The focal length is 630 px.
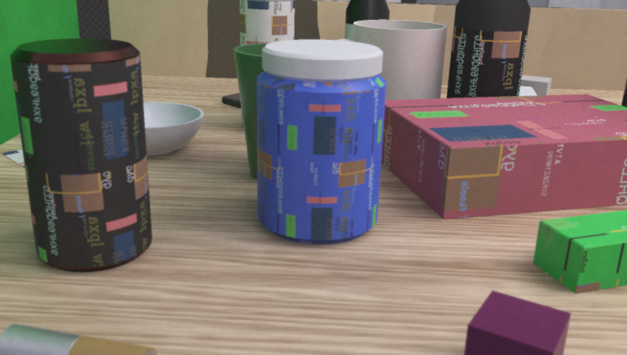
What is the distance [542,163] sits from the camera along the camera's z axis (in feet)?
1.448

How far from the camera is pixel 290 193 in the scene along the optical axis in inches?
14.98

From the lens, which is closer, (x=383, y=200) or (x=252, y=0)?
(x=383, y=200)

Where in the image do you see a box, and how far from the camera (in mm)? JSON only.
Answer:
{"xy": [508, 153], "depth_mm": 432}

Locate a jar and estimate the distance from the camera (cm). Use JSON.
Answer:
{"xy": [319, 139], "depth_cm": 36.5}

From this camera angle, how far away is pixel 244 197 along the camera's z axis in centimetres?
46.8

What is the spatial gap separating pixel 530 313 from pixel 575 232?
0.109 metres

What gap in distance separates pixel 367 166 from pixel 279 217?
6.3 centimetres

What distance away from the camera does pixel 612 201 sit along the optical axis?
46.8 cm

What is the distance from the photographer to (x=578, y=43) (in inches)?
34.33

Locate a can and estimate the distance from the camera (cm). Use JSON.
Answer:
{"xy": [83, 151], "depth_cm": 32.6}

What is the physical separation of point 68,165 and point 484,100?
0.371 meters

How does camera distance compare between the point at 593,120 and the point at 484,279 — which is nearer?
the point at 484,279

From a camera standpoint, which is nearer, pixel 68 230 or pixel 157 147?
pixel 68 230

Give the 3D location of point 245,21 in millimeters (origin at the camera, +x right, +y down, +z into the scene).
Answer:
(-65, -149, 599)

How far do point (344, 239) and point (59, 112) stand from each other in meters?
0.180

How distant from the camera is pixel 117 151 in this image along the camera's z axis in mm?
336

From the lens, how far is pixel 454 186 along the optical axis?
430 mm

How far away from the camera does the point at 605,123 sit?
49.4 centimetres

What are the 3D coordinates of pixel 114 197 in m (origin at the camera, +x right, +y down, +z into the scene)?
(-0.109, 0.011, 0.342)
